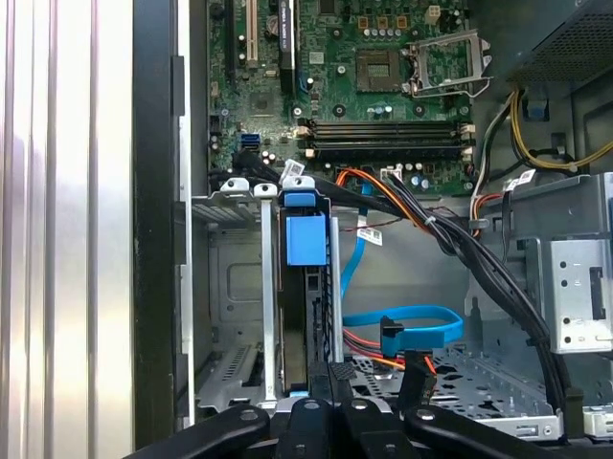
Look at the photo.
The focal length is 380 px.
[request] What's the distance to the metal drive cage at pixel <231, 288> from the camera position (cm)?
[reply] Somewhere near 35.3 centimeters.
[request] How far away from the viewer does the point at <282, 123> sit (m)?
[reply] About 0.348 meters from the camera.
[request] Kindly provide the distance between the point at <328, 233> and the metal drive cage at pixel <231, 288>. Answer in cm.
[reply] Looks like 16.9 centimeters.
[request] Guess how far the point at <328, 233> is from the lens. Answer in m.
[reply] Its depth is about 0.213 meters.
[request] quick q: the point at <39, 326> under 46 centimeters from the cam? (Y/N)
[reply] Y
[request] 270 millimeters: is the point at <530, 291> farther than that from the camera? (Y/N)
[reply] Y
